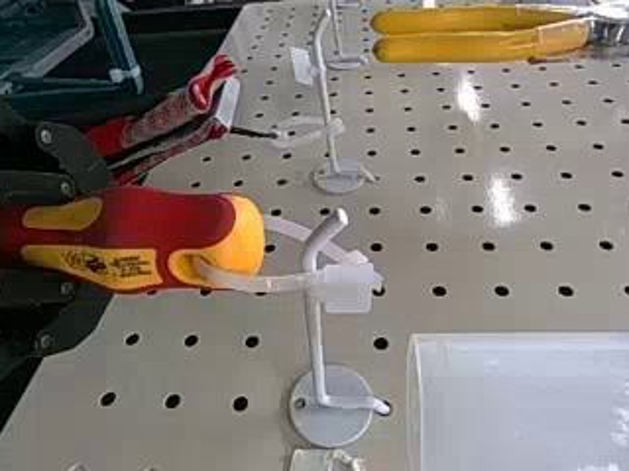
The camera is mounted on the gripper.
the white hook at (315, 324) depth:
12.8 centimetres
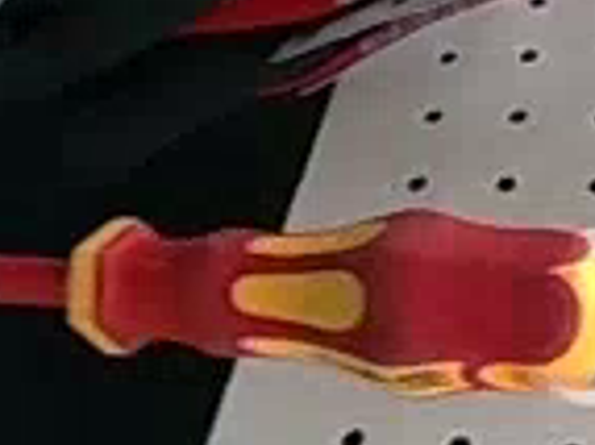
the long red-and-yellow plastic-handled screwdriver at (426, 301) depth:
14.7 centimetres
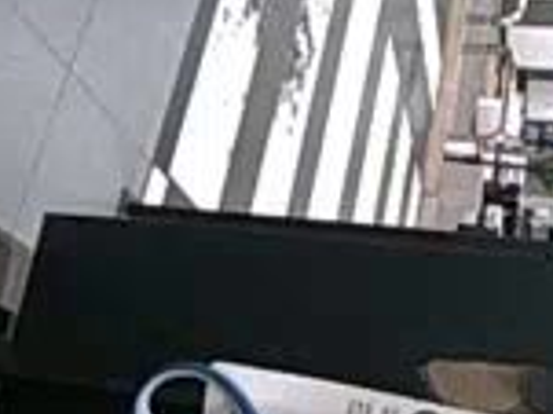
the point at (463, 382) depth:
43.1 centimetres
